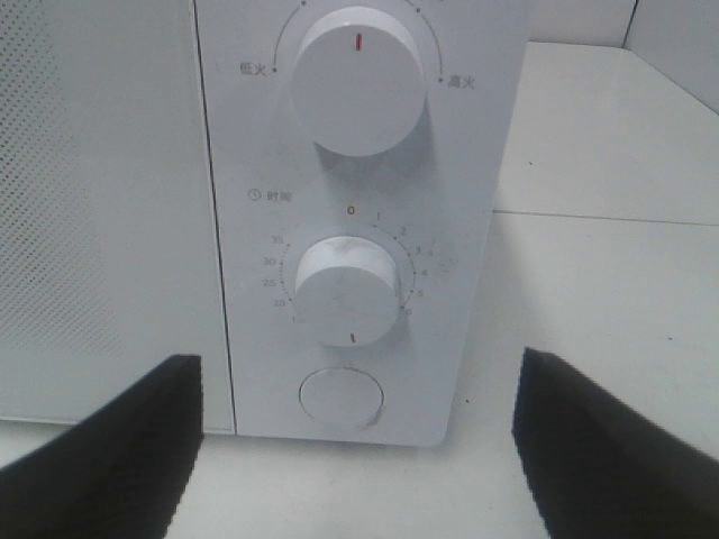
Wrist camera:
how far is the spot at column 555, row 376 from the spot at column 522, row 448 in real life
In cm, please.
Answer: 2.3 centimeters
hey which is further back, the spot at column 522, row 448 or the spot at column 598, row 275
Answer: the spot at column 598, row 275
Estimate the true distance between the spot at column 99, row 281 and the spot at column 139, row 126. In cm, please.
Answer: 6.7 centimeters
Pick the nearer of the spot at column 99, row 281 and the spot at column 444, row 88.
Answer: the spot at column 444, row 88
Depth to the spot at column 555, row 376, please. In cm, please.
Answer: 10.3 centimeters
